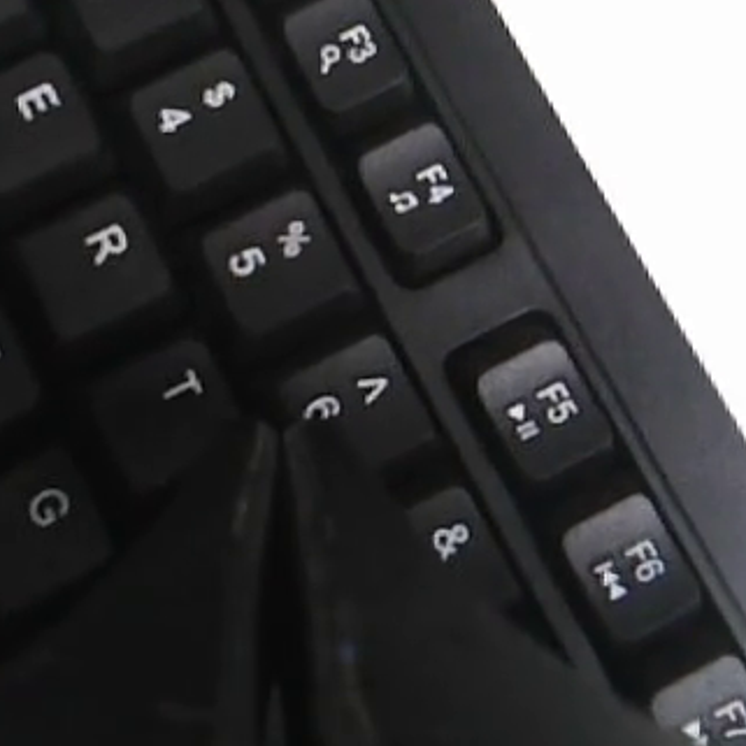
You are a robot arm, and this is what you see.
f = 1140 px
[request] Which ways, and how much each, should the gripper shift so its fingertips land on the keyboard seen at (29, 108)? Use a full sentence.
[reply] The keyboard is 29 mm to the left, 41 mm up and 32 mm forward.
